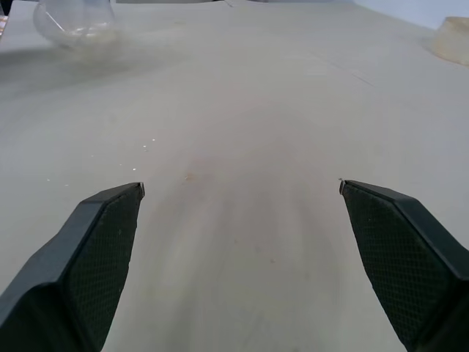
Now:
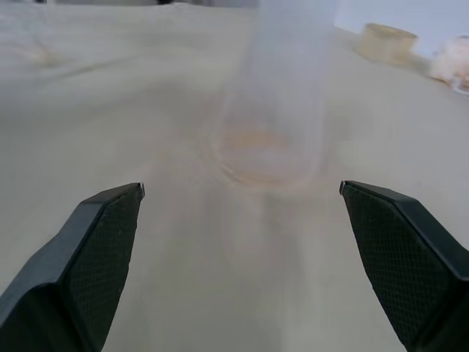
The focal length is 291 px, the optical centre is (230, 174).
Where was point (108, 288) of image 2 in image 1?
on the gripper
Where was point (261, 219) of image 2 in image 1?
[287, 258]
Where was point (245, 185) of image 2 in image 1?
[274, 212]
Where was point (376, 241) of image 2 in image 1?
on the gripper
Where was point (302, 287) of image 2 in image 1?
out of view
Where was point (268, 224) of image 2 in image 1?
[295, 266]
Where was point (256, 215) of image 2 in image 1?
[282, 253]
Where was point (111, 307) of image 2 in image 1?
on the gripper
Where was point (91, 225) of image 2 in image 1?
on the gripper
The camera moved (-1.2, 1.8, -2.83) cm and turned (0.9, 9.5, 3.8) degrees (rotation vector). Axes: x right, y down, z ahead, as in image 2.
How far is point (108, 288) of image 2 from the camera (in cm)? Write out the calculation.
Match in image 1: it moves with the camera, so can't triangulate
Estimated depth ≈ 7.0 cm
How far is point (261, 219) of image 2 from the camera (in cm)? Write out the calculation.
Match in image 1: (287, 258)
Lens distortion: small
Corrected for the turn = (287, 258) rotated by (-0.9, -9.5, -3.8) degrees = (244, 259)
Disparity in y = 259 - 219 = 40 px
Pixels from centre = 259 - 174 = 85 px
Depth = (focal length · move down - pixels from centre · move ahead) / disparity = (291 · 1.8 - 85 · (-2.83)) / 40 = (523.8 - (-240.55)) / 40 = 764.35 / 40 = 19.1 cm
